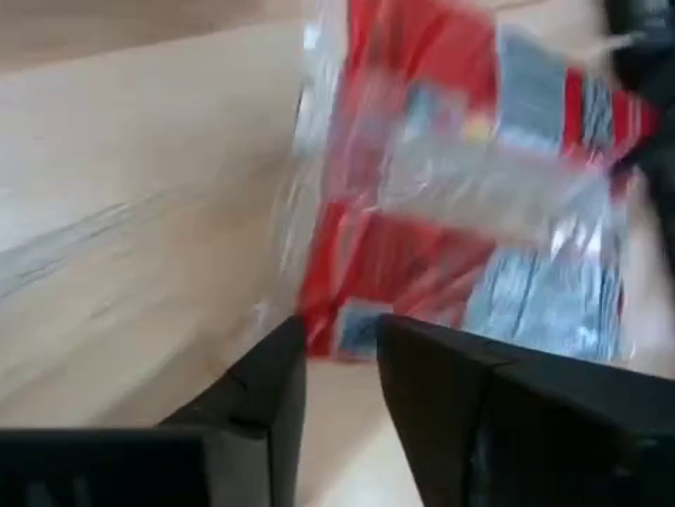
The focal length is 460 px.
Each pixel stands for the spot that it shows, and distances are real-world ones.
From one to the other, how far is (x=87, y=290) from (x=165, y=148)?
0.051 meters

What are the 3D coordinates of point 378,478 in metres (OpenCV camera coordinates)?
(0.018, 0.099, 0.202)

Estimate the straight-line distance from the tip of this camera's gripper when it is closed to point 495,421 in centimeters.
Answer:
5.6

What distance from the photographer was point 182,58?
0.487 feet

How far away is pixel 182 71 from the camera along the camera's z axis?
0.485 ft

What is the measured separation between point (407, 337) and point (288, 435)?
2.9 cm

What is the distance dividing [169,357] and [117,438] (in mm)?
112

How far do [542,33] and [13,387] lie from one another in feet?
1.343

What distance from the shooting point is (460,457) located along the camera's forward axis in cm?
6.5

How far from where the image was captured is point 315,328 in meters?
0.169

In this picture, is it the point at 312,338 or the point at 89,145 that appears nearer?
the point at 89,145

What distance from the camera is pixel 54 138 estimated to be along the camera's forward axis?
0.119 m

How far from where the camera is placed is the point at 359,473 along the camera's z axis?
194mm

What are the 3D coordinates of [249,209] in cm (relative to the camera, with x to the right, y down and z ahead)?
(-3.2, -1.6, 16.3)

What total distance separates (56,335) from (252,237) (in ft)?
0.233

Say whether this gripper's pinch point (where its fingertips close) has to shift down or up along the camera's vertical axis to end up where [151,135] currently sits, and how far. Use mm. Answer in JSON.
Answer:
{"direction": "up", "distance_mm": 57}

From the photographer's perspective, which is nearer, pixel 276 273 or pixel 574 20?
pixel 276 273

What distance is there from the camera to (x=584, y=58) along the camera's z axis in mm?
433

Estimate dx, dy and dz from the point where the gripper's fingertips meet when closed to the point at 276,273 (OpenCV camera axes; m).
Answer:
(-0.023, -0.012, 0.060)

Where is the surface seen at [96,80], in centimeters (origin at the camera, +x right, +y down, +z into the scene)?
(-7.1, -5.1, 12.8)

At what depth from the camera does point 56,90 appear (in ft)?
0.395

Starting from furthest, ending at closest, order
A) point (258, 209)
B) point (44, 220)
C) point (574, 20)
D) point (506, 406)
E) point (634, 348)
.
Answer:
point (634, 348), point (574, 20), point (258, 209), point (44, 220), point (506, 406)

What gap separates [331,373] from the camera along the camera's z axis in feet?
0.612

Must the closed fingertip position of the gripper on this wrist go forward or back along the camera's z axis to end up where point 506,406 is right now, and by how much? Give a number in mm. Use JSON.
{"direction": "back", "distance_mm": 48}

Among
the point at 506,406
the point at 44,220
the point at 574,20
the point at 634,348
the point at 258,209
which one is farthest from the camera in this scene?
the point at 634,348

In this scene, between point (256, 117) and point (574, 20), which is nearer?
point (256, 117)

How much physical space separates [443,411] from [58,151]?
0.118 metres
